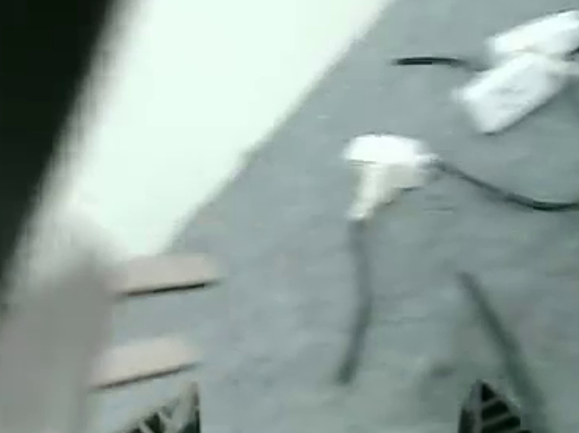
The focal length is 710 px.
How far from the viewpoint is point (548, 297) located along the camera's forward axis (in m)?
0.33

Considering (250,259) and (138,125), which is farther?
(138,125)

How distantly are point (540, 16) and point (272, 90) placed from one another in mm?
226

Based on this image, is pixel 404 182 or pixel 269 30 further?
pixel 269 30

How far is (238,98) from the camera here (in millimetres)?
619

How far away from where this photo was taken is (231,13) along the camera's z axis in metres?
0.61

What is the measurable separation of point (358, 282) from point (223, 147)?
24.1cm

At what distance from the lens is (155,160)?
570 mm

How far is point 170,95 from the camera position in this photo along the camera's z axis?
576mm

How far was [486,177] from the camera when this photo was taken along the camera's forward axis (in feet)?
1.39

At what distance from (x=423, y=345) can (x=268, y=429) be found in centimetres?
9.1

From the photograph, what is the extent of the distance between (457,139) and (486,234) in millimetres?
102

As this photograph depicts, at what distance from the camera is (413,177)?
454 millimetres

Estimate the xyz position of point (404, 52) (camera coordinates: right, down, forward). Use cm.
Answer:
(9.5, -13.5, 60.8)

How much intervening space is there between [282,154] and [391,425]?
31.0 cm

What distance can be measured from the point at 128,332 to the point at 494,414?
0.43 meters

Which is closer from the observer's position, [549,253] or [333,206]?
[549,253]

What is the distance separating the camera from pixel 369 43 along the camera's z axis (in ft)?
2.17

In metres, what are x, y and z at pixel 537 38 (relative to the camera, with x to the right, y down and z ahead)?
(0.153, -0.109, 0.458)

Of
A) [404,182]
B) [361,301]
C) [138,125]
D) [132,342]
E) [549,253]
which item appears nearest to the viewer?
[549,253]

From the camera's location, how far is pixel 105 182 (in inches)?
21.37

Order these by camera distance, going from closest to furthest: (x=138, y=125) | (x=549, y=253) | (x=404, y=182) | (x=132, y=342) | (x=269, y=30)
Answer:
1. (x=549, y=253)
2. (x=404, y=182)
3. (x=132, y=342)
4. (x=138, y=125)
5. (x=269, y=30)

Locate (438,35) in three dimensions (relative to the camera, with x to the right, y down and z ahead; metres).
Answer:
(0.121, -0.146, 0.598)
